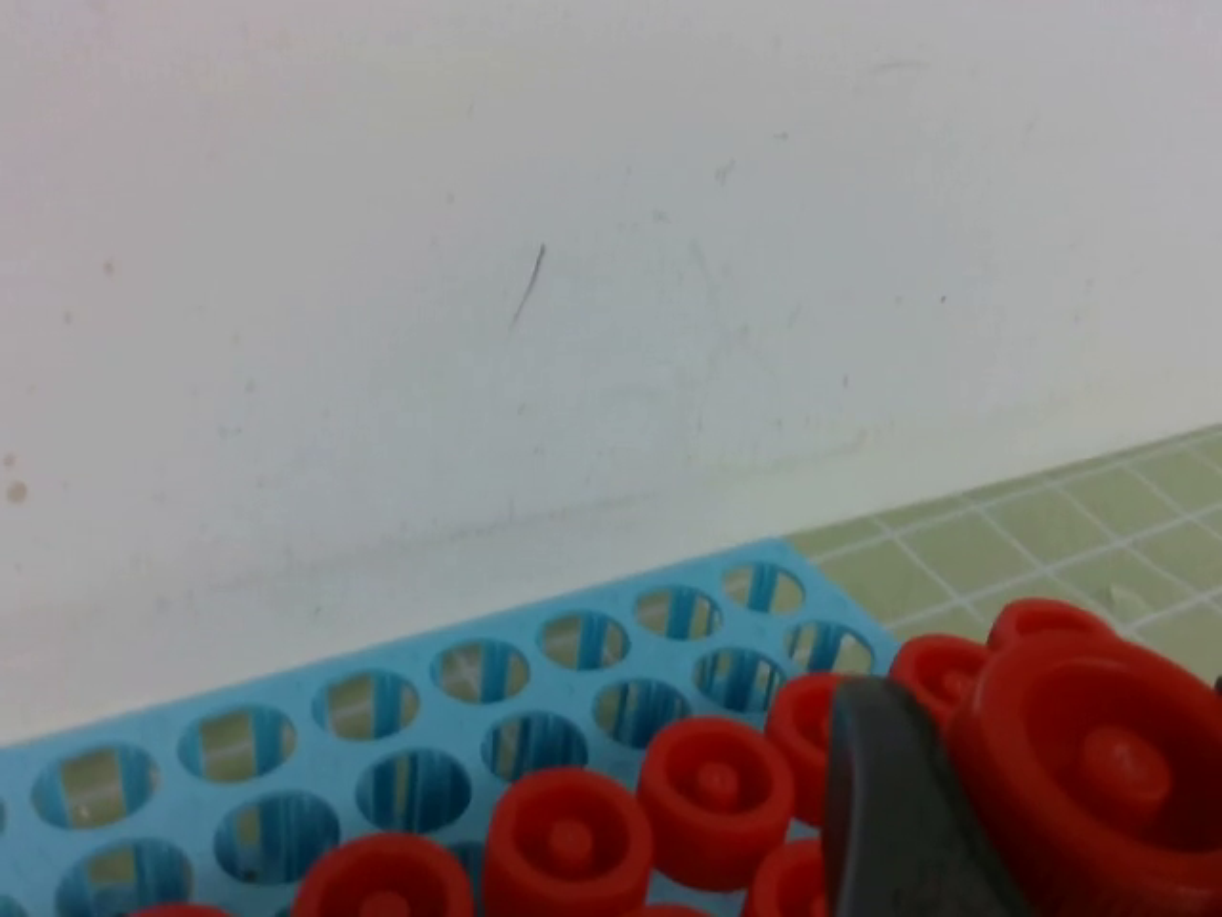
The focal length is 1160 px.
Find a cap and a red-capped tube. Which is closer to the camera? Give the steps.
Cap: pixel (384, 874), depth ≈ 18.6 cm
Red-capped tube: pixel (715, 791), depth ≈ 20.8 cm
Depths: 18.6 < 20.8
Closer to the camera: cap
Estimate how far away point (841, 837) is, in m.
0.082
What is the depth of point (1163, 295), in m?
0.492
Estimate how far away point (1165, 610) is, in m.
0.438
